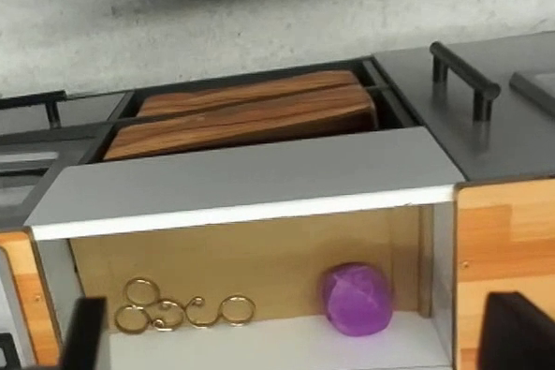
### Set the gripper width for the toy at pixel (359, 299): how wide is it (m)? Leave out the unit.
0.065

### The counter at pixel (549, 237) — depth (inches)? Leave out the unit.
19.7

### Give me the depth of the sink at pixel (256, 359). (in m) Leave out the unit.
0.627

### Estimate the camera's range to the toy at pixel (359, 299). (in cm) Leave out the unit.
61.7

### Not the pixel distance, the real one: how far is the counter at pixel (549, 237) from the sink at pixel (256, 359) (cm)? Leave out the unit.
25.9

